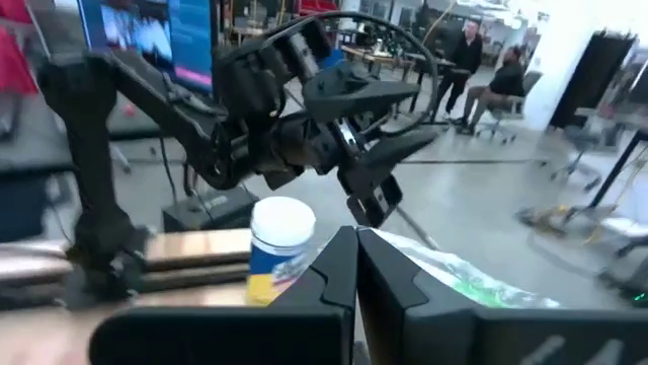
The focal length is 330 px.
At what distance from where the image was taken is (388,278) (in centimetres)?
6.9

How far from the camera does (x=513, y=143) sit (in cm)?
507.7

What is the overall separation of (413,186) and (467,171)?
38.45 inches

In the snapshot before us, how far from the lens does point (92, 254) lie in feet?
1.826

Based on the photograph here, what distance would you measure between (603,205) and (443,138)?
2.124 metres

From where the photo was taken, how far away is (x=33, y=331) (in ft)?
1.745

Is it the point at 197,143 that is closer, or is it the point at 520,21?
the point at 197,143

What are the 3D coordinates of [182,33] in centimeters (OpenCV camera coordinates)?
(-38.2, -40.5, 88.2)

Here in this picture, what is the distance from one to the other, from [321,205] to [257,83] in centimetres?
244.9

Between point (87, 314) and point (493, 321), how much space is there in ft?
2.374

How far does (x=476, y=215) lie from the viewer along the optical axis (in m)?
2.945

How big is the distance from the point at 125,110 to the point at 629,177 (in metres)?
3.628

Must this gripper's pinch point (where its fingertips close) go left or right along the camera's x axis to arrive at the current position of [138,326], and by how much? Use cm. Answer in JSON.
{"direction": "left", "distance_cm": 3.0}

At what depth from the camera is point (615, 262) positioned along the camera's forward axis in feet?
8.519

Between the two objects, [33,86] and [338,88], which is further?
[33,86]

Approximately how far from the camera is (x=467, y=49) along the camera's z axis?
4400 millimetres

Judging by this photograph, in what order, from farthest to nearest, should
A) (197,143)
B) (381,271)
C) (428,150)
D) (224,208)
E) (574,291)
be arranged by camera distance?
(428,150)
(574,291)
(224,208)
(197,143)
(381,271)

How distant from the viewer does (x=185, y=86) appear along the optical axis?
3.136ft

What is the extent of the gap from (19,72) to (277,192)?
1818 millimetres

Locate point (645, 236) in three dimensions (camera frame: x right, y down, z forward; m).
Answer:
(2.551, 0.421, 2.581)

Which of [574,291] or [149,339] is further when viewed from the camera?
[574,291]

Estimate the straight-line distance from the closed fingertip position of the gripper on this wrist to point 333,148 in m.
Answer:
0.180

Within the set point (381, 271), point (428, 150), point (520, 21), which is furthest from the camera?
point (520, 21)

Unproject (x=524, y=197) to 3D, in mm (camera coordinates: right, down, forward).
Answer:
(2121, 143, 3436)

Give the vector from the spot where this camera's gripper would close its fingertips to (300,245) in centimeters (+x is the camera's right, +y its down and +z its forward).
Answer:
(-5.0, 8.6, 44.1)

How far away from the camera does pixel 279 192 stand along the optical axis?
9.299 feet

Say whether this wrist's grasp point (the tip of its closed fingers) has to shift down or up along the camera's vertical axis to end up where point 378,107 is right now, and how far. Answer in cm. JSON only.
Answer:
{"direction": "up", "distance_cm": 7.2}
